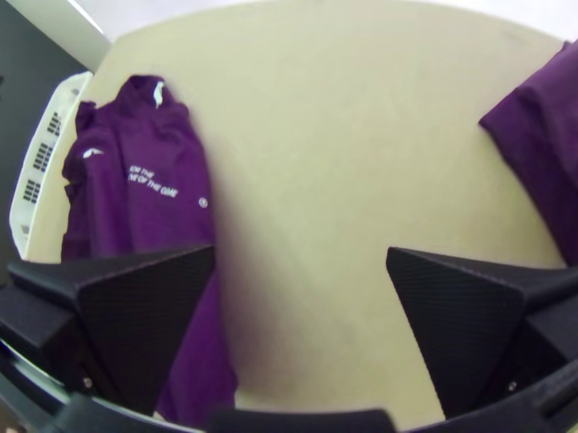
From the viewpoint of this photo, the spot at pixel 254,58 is thirty-four centimetres away.
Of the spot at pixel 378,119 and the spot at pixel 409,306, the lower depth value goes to the spot at pixel 409,306.
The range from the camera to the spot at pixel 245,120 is thirty-one centimetres.
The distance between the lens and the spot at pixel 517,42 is twenty-one centimetres.
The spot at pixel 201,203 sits twenty-seven centimetres from the camera.
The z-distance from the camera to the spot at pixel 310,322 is twenty-four centimetres.
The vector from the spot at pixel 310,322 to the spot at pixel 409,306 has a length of seventeen centimetres.
